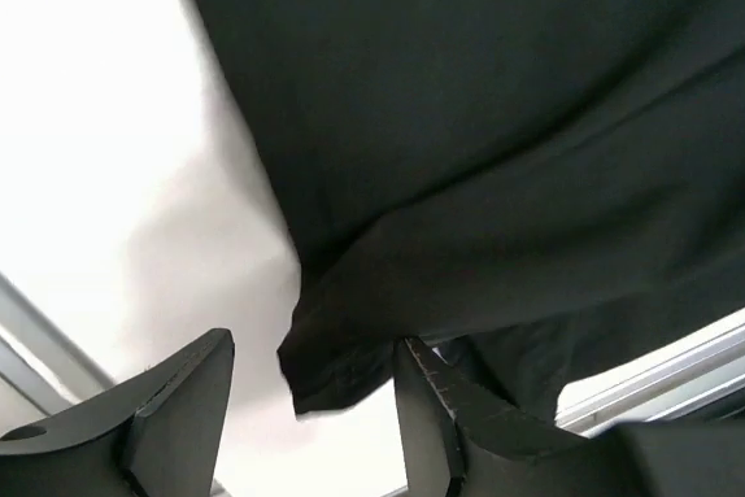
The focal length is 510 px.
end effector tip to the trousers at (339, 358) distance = 1.9 cm
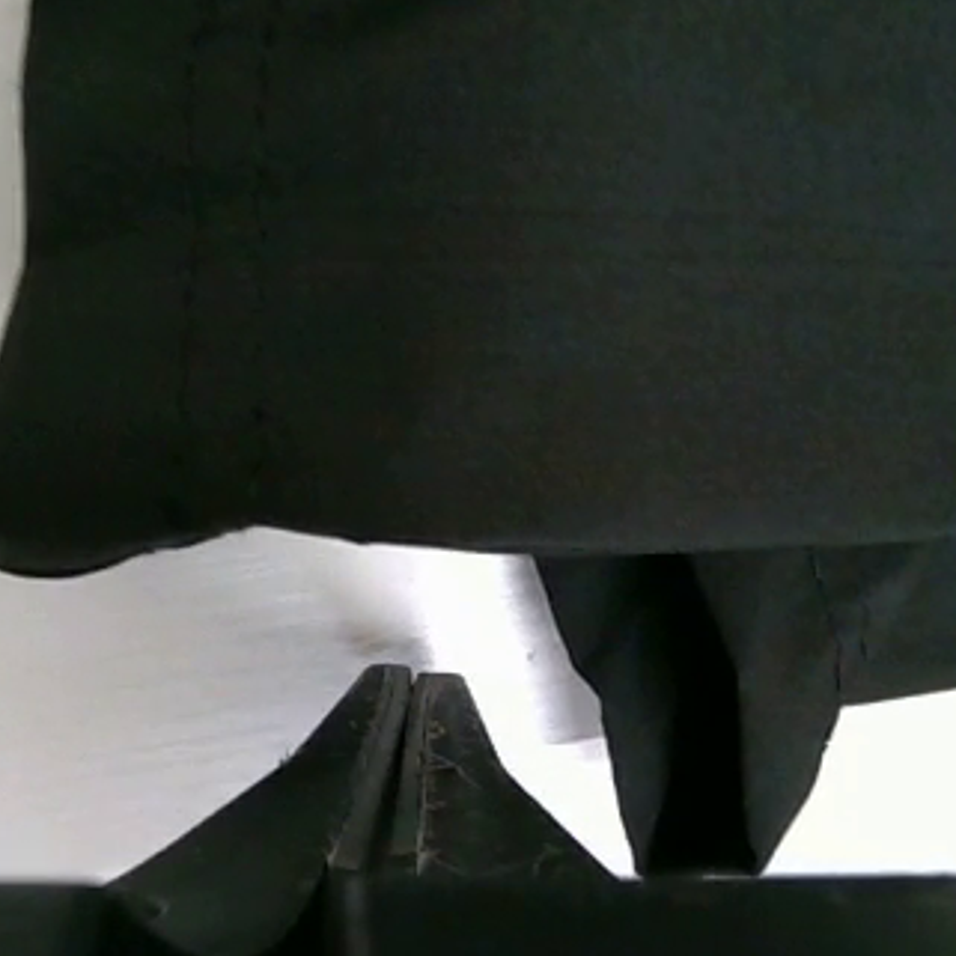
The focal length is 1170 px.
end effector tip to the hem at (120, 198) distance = 7.5 cm
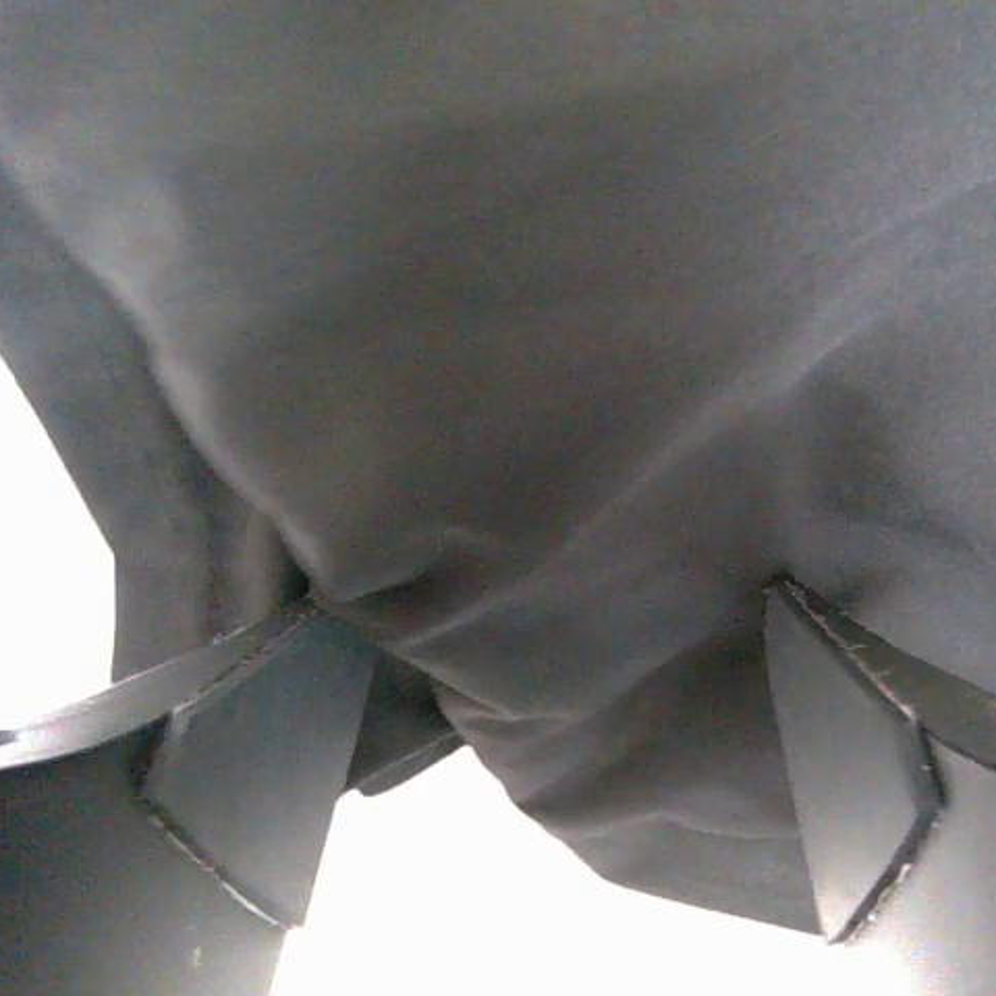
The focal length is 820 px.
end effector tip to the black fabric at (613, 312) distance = 5.9 cm
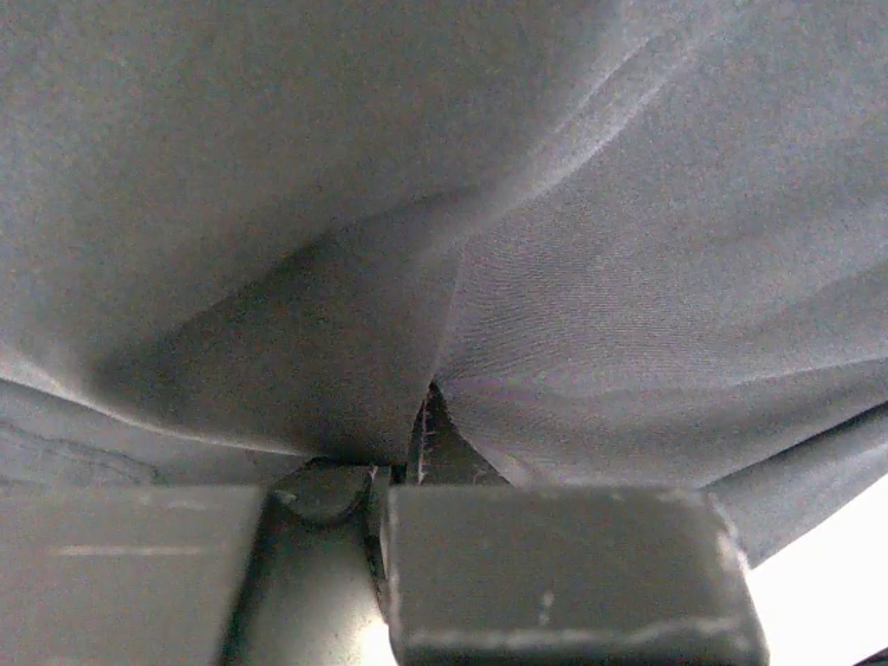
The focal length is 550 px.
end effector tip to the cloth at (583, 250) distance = 6.5 cm
